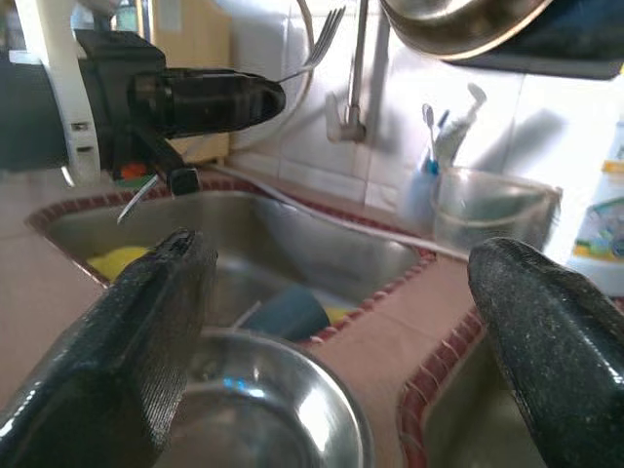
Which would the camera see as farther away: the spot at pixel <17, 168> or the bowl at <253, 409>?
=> bowl at <253, 409>
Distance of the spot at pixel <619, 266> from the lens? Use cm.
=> 37.5
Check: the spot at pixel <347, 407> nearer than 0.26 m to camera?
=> Yes.
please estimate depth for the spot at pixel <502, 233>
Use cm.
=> 41.3
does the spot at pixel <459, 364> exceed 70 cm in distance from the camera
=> No.
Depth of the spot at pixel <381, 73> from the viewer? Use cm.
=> 57.5
